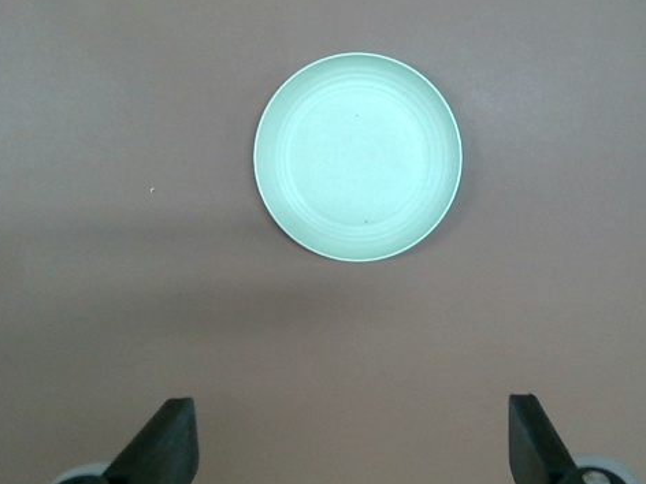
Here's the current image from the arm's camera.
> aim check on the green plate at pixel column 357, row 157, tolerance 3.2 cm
No.
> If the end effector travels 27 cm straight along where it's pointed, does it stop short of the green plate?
Yes.
